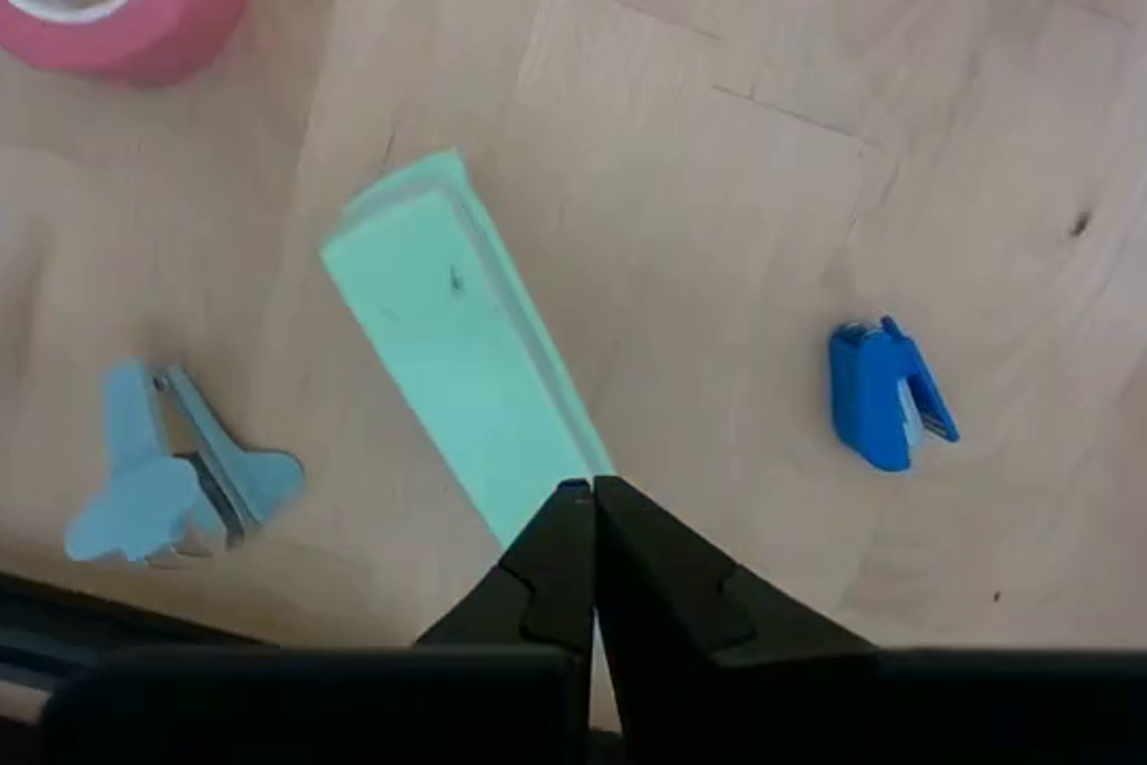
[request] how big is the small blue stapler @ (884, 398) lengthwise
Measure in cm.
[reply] 4.0cm
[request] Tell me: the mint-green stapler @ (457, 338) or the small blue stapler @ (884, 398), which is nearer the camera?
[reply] the mint-green stapler
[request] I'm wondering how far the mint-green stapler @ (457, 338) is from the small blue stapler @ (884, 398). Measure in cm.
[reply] 11.1cm
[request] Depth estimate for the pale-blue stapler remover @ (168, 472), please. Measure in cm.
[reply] 16.0cm
